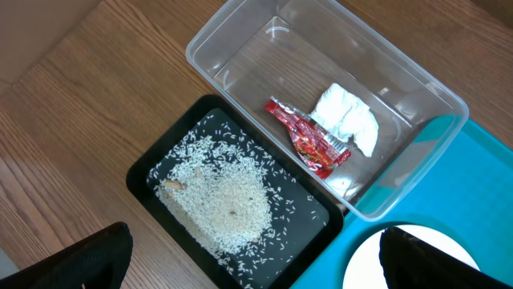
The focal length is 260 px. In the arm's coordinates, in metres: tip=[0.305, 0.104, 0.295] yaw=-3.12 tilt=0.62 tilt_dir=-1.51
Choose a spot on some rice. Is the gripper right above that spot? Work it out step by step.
Rice: pixel (220, 208)
Where the gripper would land: (262, 201)
Offset right in the image ≈ -0.064 m
Offset up in the image ≈ -0.011 m
Image right, in the arm's axes = (cos(yaw), sin(yaw)) = (cos(-3.12), sin(-3.12)) = (-1.000, -0.022)
Image up, in the arm's axes = (-sin(yaw), cos(yaw)) = (0.022, -1.000)
Move = offset right * image right + offset up * image up = -0.064 * (-1.000, -0.022) + (-0.011) * (0.022, -1.000) = (0.064, 0.012) m
Target = tip + move = (0.305, 0.104) + (0.064, 0.012) = (0.369, 0.116) m
Length of the move = sqrt(0.064^2 + 0.012^2) = 0.065 m
Lined up (within 0.02 m)? 0.065 >= 0.02, so no
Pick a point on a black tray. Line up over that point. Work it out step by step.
Black tray: pixel (313, 241)
Where the gripper would land: (262, 201)
Offset right in the image ≈ 0.075 m
Offset up in the image ≈ -0.057 m
Image right, in the arm's axes = (cos(yaw), sin(yaw)) = (cos(-3.12), sin(-3.12)) = (-1.000, -0.022)
Image up, in the arm's axes = (-sin(yaw), cos(yaw)) = (0.022, -1.000)
Move = offset right * image right + offset up * image up = 0.075 * (-1.000, -0.022) + (-0.057) * (0.022, -1.000) = (-0.076, 0.055) m
Target = tip + move = (0.305, 0.104) + (-0.076, 0.055) = (0.229, 0.159) m
Length of the move = sqrt((-0.076)^2 + 0.055^2) = 0.094 m
Lined up already (within 0.02 m)? 0.094 >= 0.02, so no
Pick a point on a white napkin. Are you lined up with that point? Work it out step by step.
White napkin: pixel (341, 113)
Where the gripper would land: (262, 201)
Offset right in the image ≈ 0.113 m
Offset up in the image ≈ 0.126 m
Image right, in the arm's axes = (cos(yaw), sin(yaw)) = (cos(-3.12), sin(-3.12)) = (-1.000, -0.022)
Image up, in the arm's axes = (-sin(yaw), cos(yaw)) = (0.022, -1.000)
Move = offset right * image right + offset up * image up = 0.113 * (-1.000, -0.022) + 0.126 * (0.022, -1.000) = (-0.110, -0.128) m
Target = tip + move = (0.305, 0.104) + (-0.110, -0.128) = (0.195, -0.024) m
Length of the move = sqrt((-0.110)^2 + (-0.128)^2) = 0.169 m
Lined up (within 0.02 m)? 0.169 >= 0.02, so no
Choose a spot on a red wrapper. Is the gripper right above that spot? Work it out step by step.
Red wrapper: pixel (323, 152)
Where the gripper would land: (262, 201)
Offset right in the image ≈ 0.086 m
Offset up in the image ≈ 0.070 m
Image right, in the arm's axes = (cos(yaw), sin(yaw)) = (cos(-3.12), sin(-3.12)) = (-1.000, -0.022)
Image up, in the arm's axes = (-sin(yaw), cos(yaw)) = (0.022, -1.000)
Move = offset right * image right + offset up * image up = 0.086 * (-1.000, -0.022) + 0.070 * (0.022, -1.000) = (-0.084, -0.072) m
Target = tip + move = (0.305, 0.104) + (-0.084, -0.072) = (0.221, 0.032) m
Length of the move = sqrt((-0.084)^2 + (-0.072)^2) = 0.111 m
Lined up (within 0.02 m)? 0.111 >= 0.02, so no
